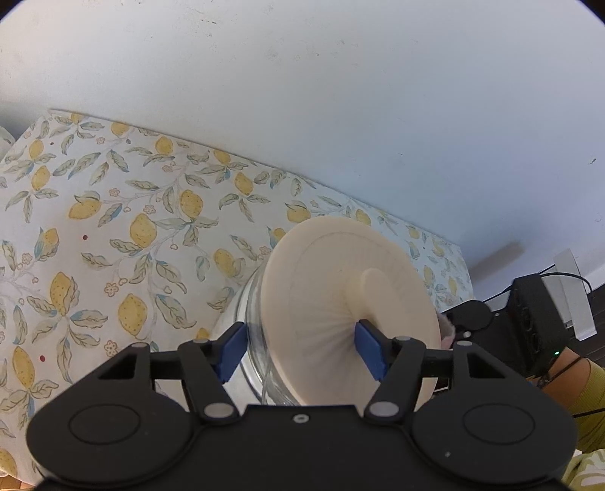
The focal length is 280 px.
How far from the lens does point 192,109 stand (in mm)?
352

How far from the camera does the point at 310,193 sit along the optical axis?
473 mm

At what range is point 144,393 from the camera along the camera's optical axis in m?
0.060

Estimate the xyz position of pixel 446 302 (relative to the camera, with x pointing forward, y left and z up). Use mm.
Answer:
(552, -314, -96)

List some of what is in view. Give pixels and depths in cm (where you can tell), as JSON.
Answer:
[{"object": "tilted glass jug", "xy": [252, 332]}, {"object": "cream lid", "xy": [352, 302], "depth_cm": 15.2}]

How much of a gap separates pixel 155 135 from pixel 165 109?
0.045 meters

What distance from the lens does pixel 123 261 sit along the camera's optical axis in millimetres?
268

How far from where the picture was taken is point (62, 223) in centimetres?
24.1

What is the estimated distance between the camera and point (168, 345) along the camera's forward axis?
0.252 metres

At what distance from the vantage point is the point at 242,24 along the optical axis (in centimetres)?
25.1

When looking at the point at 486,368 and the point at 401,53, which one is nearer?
the point at 486,368

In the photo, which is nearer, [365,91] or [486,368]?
[486,368]

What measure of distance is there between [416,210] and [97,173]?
604mm

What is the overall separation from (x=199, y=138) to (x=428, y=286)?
1.676 feet

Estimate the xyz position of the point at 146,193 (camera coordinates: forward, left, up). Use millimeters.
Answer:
(321, 201, 84)

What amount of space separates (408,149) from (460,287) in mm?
362

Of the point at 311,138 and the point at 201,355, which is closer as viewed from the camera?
the point at 201,355

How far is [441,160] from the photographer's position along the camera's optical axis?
46.1 cm
